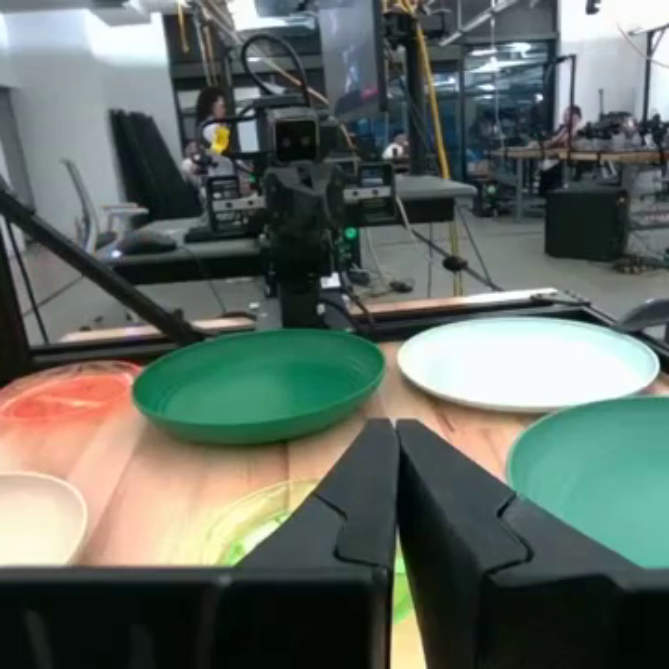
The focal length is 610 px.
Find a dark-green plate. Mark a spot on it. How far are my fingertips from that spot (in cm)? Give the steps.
Where the fingertips would meet: at (404, 442), depth ≈ 10.9 cm
Dark-green plate: at (257, 387), depth ≈ 62.7 cm
Forward = object depth − fingertip depth = 62.7 − 10.9 = 51.8 cm
Right of the fingertips ≈ -10.2 cm
Down from the fingertips ≈ 3.1 cm
Total distance = √(forward² + right² + down²) = √(51.8² + (-10.2)² + 3.1²) = 52.9 cm
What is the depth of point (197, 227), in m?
1.199
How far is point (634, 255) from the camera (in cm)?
421.4
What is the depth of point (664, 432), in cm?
45.9
